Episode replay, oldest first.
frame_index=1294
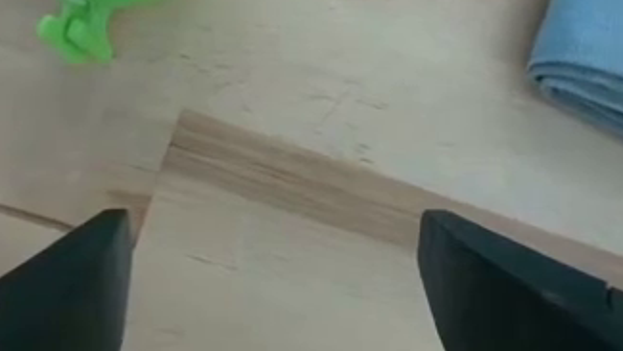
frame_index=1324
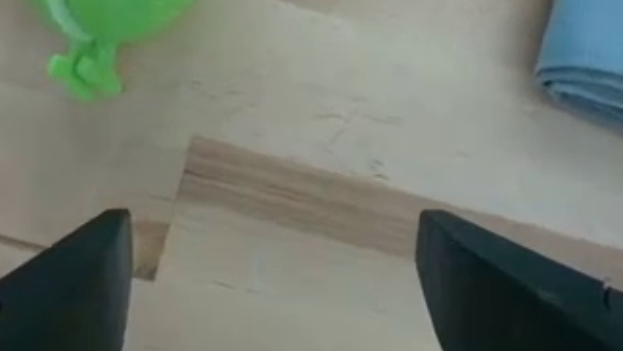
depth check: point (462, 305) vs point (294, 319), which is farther point (294, 319)
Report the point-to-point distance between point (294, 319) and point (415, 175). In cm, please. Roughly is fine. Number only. 6
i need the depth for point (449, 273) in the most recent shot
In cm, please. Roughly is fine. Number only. 10
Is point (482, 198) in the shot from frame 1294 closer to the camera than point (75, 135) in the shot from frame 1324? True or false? False.
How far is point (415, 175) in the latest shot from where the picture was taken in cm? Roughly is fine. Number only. 19
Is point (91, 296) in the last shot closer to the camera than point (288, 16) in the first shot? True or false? True.
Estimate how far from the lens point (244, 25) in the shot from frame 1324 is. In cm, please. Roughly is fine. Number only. 18
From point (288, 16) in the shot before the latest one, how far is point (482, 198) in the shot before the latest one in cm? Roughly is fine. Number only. 8
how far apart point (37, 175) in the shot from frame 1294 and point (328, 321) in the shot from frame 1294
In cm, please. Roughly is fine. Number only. 9
